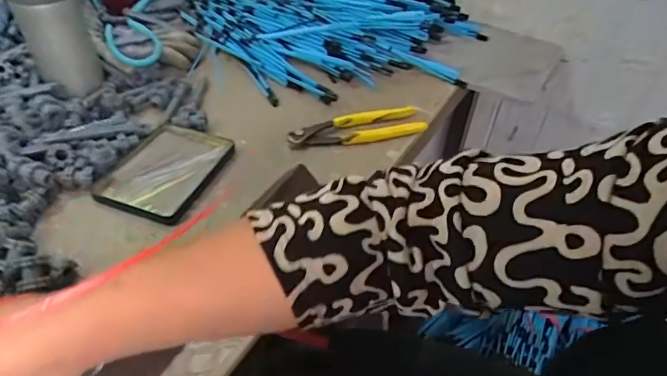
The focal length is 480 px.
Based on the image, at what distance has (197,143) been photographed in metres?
0.55

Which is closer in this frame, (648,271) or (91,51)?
(648,271)

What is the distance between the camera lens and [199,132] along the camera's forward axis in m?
0.54

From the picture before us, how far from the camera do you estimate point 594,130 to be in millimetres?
756

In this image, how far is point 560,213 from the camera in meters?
0.22

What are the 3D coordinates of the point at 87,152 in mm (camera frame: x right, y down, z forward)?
(-255, -36, 495)

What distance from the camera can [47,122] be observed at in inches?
20.29

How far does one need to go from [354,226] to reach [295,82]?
0.40 m

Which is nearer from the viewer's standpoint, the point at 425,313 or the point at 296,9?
the point at 425,313

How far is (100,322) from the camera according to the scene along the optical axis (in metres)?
0.26

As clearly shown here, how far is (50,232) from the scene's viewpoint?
1.433ft

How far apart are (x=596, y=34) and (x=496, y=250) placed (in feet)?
1.86

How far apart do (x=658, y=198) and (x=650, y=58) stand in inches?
22.64

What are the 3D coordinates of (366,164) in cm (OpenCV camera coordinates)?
(3.9, -2.7, 55.4)

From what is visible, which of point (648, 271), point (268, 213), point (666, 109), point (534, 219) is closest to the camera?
point (648, 271)

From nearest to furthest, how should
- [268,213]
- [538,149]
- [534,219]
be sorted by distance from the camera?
[534,219] → [268,213] → [538,149]

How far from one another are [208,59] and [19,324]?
492 mm

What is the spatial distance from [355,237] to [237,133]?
1.080 ft

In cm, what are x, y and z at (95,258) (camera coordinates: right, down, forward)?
(-20.8, 6.2, 41.8)

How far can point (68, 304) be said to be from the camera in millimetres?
250

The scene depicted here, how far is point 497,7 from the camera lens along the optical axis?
0.76 metres

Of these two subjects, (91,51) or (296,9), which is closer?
(91,51)

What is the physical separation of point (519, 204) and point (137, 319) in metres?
0.21
